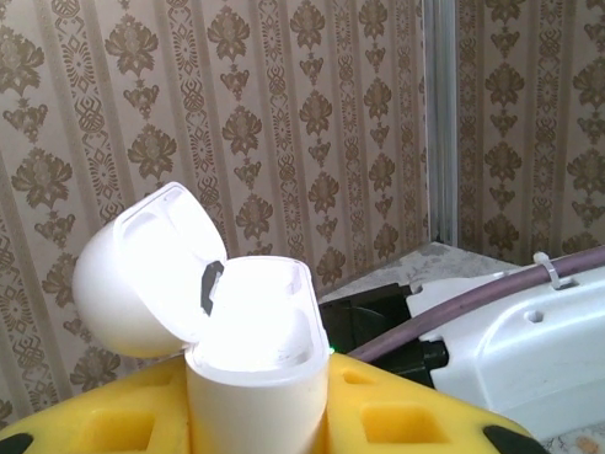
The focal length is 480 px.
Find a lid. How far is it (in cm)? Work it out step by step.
Location: (143, 274)
Edge pixels: (113, 221), (196, 341)
Span in the image = sqrt((196 - 113)^2 + (341 - 221)^2) = 146 px
Real span: about 2.0 cm
Depth = focal length * real span / span in the image = 480 * 2.0 / 146 = 6.6 cm
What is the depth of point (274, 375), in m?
0.063
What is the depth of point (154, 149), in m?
0.638
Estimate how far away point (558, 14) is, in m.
0.706
